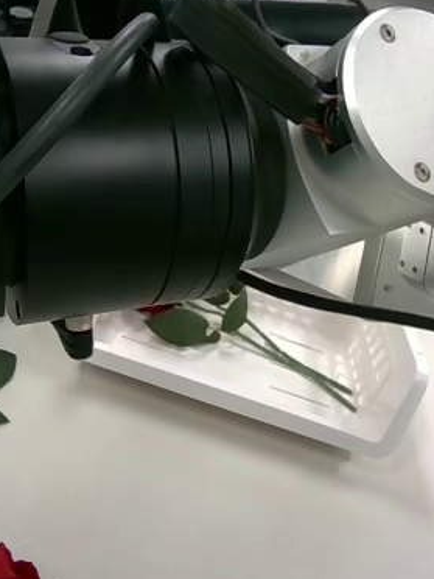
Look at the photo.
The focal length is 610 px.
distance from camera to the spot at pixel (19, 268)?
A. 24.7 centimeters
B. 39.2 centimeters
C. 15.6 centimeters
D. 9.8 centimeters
C.
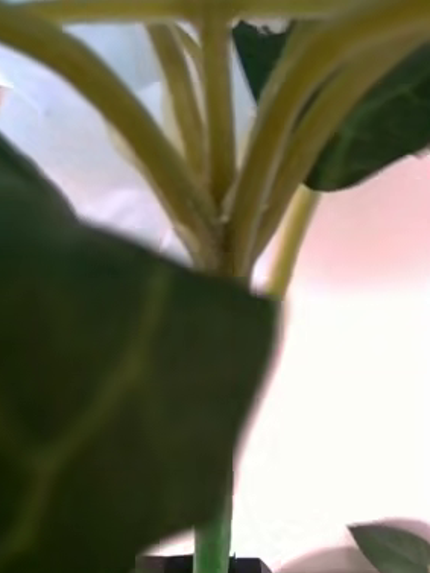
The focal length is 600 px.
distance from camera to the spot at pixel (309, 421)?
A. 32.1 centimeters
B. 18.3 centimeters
A.
